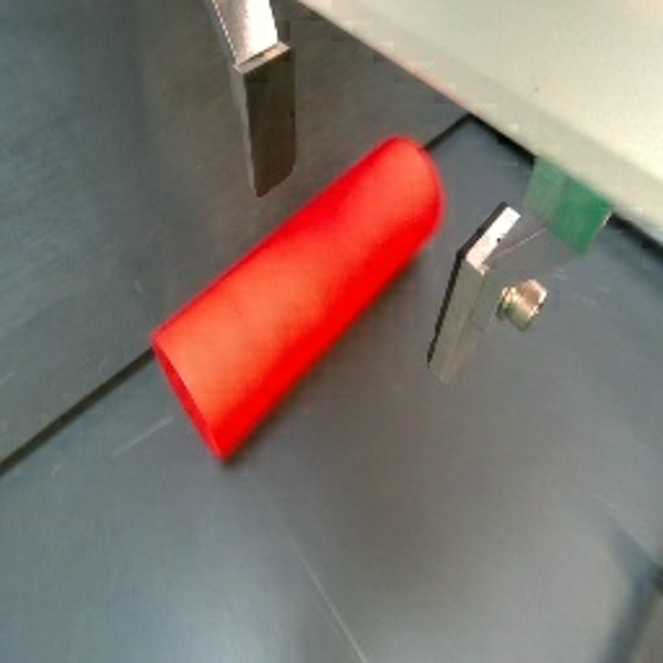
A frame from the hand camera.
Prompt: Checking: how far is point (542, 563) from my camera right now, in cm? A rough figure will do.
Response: Its depth is about 17 centimeters.

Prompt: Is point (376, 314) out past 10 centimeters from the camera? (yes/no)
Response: yes

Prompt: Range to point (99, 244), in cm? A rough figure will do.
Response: I'd estimate 19 centimeters.

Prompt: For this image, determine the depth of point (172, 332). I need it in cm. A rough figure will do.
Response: It's 17 centimeters away.

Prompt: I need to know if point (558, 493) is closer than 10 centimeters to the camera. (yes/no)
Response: no

